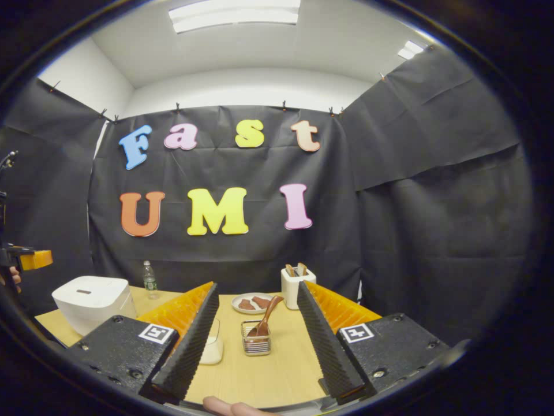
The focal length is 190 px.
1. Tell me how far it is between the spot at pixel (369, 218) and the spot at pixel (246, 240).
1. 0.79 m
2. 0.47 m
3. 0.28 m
1
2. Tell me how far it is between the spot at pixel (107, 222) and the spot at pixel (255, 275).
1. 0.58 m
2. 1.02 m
2
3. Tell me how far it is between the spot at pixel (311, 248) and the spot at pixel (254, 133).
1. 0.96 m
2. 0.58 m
1
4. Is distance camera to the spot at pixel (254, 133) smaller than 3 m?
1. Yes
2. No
1
